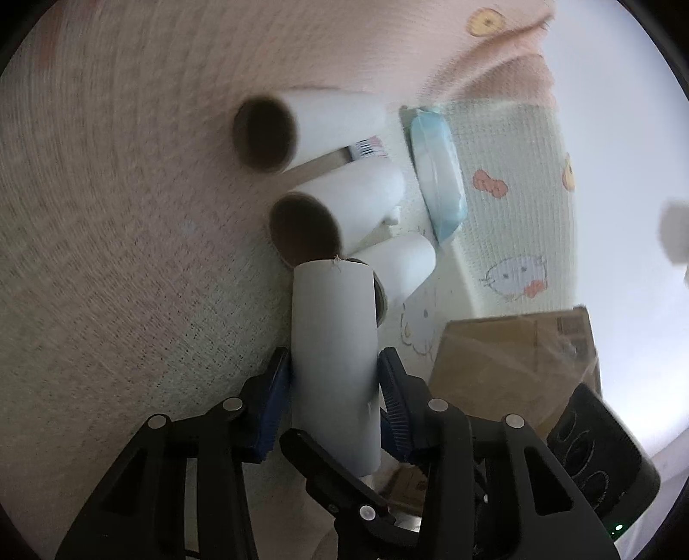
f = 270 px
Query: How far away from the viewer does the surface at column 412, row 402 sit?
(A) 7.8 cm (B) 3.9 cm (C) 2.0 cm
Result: A
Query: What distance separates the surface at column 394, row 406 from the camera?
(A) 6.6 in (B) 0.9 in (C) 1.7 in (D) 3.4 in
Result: D
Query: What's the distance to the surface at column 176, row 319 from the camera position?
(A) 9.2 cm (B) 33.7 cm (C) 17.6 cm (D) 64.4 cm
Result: A
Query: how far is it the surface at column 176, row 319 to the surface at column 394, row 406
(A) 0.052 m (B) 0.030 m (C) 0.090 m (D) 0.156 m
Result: C
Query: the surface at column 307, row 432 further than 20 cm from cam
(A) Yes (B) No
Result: B
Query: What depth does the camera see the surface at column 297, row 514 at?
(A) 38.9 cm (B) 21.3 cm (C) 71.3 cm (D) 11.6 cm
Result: D
